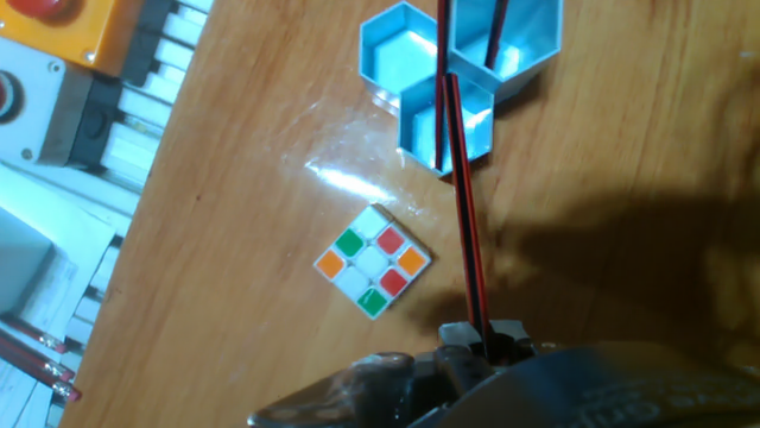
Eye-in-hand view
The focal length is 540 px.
(1) What gripper opening do I need for the colour cube seen at (373, 262), in inches? Digits only.
Solution: 2.1
(2) What's the z-distance of the colour cube seen at (373, 262) from the camera, in inches? Digits only.
Solution: 13.7
